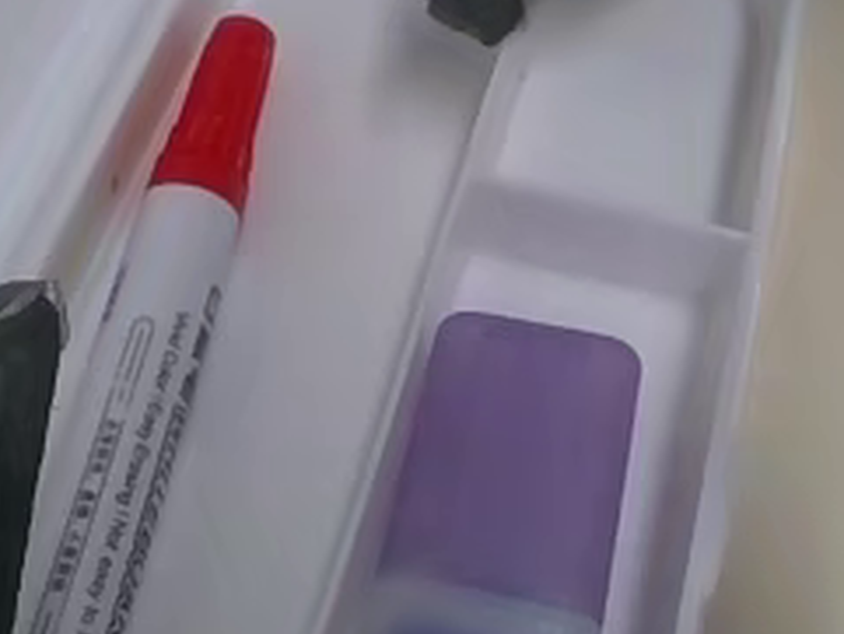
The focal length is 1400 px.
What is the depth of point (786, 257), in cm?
19.7
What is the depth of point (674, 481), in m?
0.172
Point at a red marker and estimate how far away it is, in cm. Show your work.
Location: (117, 460)
Opposite edges: (61, 515), (152, 540)
Size in pixels = √((152 - 61)² + (540 - 515)²) = 94 px
Real size ≈ 1.2 cm
Depth = focal length × real size / size in pixels = 1400 × 1.2 / 94 = 17.9 cm
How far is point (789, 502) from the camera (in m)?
0.179
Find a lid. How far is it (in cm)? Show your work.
Location: (520, 429)
Opposite edges: (409, 439), (625, 482)
Size in pixels = √((625 - 409)² + (482 - 439)²) = 220 px
Real size ≈ 2.6 cm
Depth = focal length × real size / size in pixels = 1400 × 2.6 / 220 = 16.5 cm
